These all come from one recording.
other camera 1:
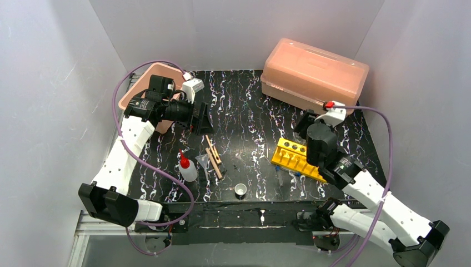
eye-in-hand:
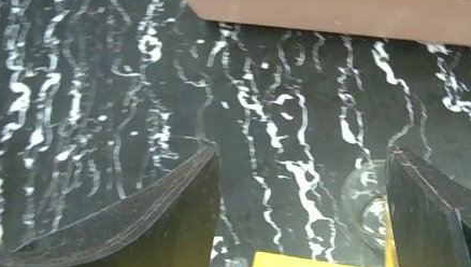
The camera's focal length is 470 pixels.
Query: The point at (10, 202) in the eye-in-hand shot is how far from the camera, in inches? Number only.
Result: 21.0
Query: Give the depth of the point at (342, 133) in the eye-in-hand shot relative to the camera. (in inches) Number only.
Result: 17.1
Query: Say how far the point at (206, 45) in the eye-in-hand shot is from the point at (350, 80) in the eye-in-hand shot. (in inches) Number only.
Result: 6.9
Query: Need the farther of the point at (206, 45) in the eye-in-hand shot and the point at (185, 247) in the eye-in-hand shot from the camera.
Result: point at (206, 45) in the eye-in-hand shot
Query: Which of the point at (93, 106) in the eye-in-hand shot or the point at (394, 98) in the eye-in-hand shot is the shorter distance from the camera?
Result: point at (394, 98) in the eye-in-hand shot
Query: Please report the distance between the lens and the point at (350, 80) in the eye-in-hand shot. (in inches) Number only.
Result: 17.9
